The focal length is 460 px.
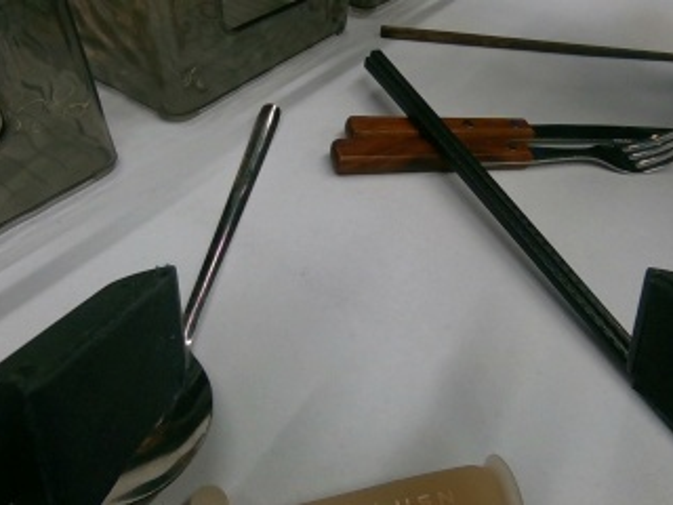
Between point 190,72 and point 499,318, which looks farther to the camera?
point 190,72

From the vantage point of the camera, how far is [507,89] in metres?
0.275

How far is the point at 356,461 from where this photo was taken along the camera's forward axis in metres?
0.127

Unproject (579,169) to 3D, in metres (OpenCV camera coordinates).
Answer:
(0.126, -0.043, 0.228)

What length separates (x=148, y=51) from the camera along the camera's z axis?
0.196 m

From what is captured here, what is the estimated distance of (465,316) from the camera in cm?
16.3

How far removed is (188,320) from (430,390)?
0.265ft

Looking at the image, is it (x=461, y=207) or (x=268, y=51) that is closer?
(x=461, y=207)

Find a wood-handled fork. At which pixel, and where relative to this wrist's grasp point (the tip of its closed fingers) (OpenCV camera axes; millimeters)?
[507, 156], offset (66, -54, 102)

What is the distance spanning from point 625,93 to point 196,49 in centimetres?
26.8

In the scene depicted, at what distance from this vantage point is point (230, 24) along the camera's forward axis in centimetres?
21.2

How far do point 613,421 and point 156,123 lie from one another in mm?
221

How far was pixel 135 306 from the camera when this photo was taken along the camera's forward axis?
0.070m

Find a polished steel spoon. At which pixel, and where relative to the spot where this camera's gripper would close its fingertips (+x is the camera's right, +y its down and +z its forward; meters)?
(230, 221), offset (-0.058, -0.019, 0.068)

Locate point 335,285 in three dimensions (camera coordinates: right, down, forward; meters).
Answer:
(0.000, 0.012, 0.166)

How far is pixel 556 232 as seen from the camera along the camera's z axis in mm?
196

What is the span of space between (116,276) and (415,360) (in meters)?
0.105

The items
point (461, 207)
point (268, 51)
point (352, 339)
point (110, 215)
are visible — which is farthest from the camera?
point (268, 51)

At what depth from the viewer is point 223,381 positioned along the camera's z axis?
0.140 metres
